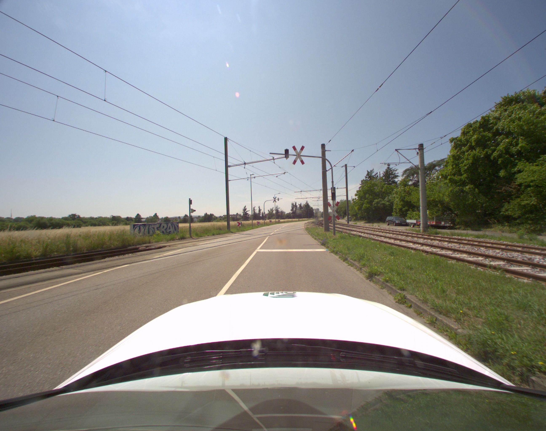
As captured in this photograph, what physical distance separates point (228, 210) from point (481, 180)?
25.3 metres

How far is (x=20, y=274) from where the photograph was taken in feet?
19.3

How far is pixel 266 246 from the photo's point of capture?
10728 mm

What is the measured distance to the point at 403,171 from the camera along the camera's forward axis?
56.6 metres

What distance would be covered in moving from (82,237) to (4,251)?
367 cm

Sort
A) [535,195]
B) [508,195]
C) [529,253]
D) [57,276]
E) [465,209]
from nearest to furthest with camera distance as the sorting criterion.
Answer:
[57,276] → [529,253] → [535,195] → [508,195] → [465,209]

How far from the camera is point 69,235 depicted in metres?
10.8

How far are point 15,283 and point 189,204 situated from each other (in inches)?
492

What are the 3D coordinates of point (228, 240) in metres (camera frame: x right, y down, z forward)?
(-3.28, 1.77, 13.93)

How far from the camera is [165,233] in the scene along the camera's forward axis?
17.1m

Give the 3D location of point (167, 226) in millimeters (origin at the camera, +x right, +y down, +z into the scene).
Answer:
(-9343, 1017, 17418)

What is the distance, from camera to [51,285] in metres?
4.65

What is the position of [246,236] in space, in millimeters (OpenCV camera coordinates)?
(-2530, 1808, 16876)

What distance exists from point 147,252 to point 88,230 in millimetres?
4911

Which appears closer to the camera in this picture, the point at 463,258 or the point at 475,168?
the point at 463,258

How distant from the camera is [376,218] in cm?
4541

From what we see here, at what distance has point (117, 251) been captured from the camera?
35.6 feet

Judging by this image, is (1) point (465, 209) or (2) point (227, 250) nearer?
(2) point (227, 250)

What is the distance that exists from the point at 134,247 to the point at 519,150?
2880 centimetres

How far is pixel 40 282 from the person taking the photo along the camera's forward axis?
16.4 feet

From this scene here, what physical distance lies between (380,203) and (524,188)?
28.4m

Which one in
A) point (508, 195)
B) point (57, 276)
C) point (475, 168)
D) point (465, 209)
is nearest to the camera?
point (57, 276)
